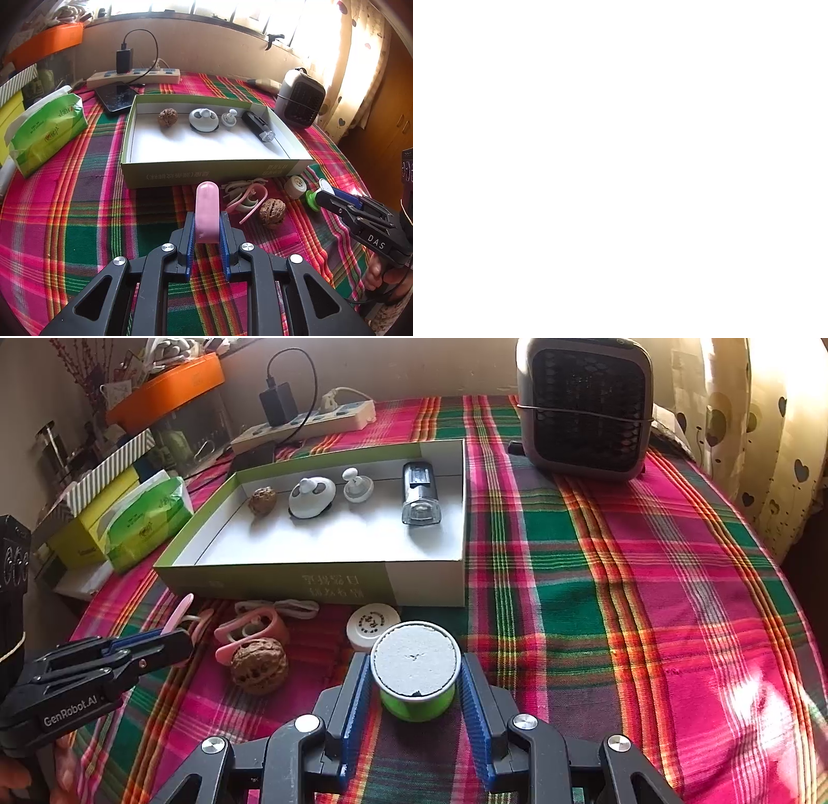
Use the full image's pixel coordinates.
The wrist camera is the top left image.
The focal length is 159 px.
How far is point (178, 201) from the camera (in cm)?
14.9
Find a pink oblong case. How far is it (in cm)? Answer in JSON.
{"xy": [207, 206], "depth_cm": 11.6}
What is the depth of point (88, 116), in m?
0.206
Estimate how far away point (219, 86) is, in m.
0.408
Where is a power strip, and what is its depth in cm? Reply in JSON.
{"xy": [134, 76], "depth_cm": 30.5}
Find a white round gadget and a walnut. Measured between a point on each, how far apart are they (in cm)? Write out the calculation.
White round gadget: pixel (203, 119), depth: about 22.1 cm
Walnut: pixel (168, 116), depth: about 20.1 cm
Gap in the image plane: about 4.8 cm
Depth gap = 22.1 - 20.1 = 2.0 cm
Straight-line distance = sqrt(gap in the image plane^2 + depth gap^2) = sqrt(4.8^2 + 2.0^2) = 5.2 cm
